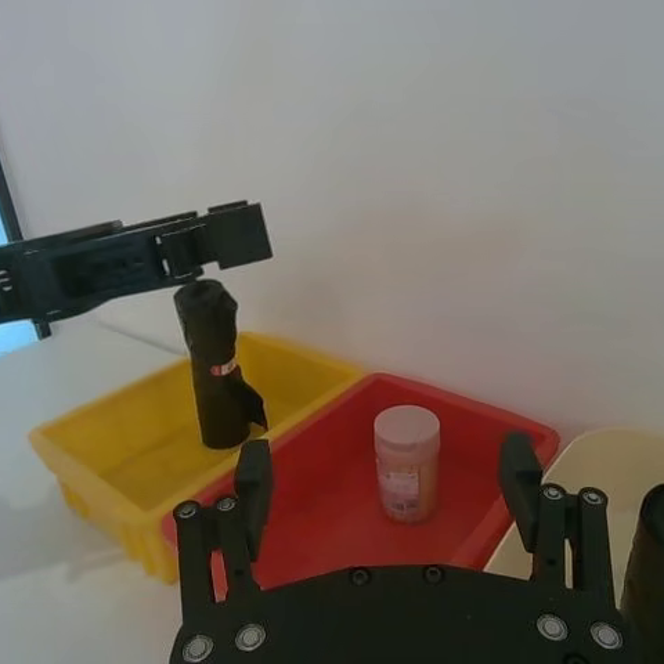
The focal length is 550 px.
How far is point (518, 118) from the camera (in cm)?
37.4
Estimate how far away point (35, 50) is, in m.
0.649
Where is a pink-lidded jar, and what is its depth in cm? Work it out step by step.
Location: (406, 429)
Endpoints: (406, 406), (406, 522)
Span in the image = 522 - 406 = 116 px
Real span ~ 8.9 cm
Distance from the camera = focal length * real span / span in the image = 550 * 8.9 / 116 = 42.2 cm
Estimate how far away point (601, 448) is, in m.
0.403
